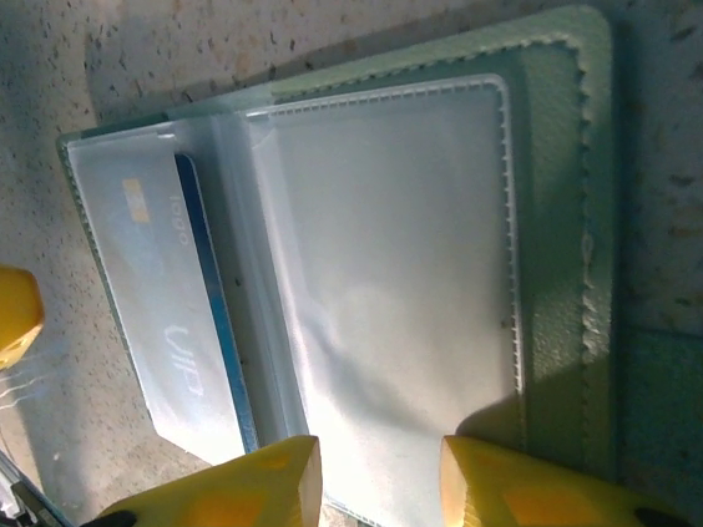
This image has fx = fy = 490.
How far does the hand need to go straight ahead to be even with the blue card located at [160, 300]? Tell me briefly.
Around 4.6 cm to go.

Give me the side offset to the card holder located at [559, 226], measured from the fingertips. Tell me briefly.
Approximately 2.4 cm right.

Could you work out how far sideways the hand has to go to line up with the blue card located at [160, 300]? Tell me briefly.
5.9 cm left, approximately.

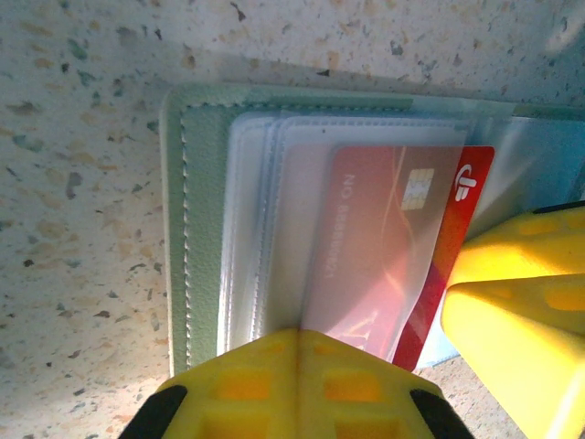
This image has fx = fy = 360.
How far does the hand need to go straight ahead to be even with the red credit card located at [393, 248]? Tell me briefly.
Around 1.4 cm to go.

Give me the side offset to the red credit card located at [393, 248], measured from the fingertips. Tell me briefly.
Approximately 2.5 cm right.

